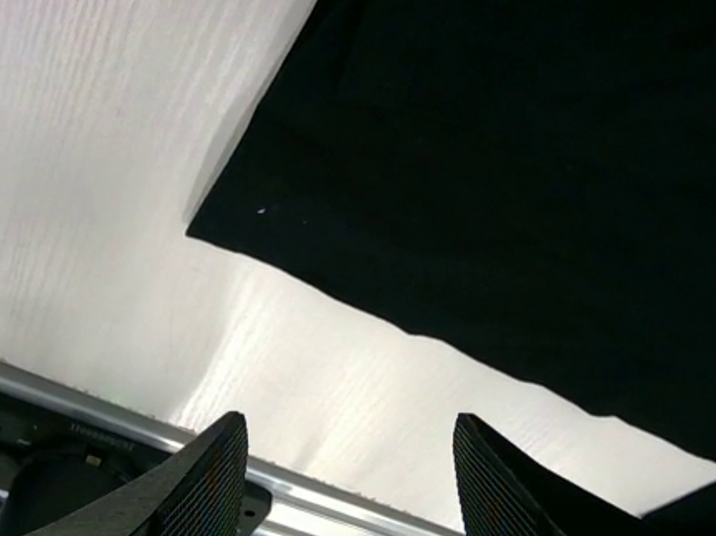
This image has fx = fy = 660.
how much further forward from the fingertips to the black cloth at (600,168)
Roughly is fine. The black cloth at (600,168) is 5 inches ahead.
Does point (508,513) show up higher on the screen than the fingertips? No.
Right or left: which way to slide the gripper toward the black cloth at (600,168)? Easy: right.
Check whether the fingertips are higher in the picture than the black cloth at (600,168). No.
